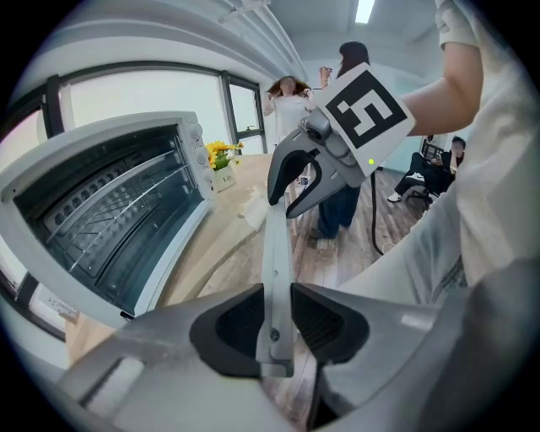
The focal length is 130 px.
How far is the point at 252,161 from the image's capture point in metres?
0.787

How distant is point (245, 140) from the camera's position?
70.89 inches

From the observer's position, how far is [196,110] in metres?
0.977

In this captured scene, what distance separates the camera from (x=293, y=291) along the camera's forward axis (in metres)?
0.101

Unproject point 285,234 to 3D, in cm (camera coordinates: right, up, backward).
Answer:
(1.6, -1.8, -14.9)

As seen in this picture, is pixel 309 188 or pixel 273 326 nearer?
pixel 273 326

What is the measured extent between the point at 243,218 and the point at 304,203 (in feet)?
0.616

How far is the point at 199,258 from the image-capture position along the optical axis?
229 mm

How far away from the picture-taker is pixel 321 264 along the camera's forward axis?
0.968m

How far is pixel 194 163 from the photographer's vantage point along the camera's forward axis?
0.281 meters

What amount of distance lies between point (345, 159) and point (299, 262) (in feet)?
3.280

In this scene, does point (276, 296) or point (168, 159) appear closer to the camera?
point (276, 296)

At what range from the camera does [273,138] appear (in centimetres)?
219.3

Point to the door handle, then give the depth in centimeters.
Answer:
[277,253], 13.5 centimeters

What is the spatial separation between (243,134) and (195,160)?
1831 millimetres

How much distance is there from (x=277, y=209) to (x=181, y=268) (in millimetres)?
218

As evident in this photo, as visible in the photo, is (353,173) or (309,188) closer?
(353,173)

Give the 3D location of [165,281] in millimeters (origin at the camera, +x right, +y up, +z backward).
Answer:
(-196, -114, -179)
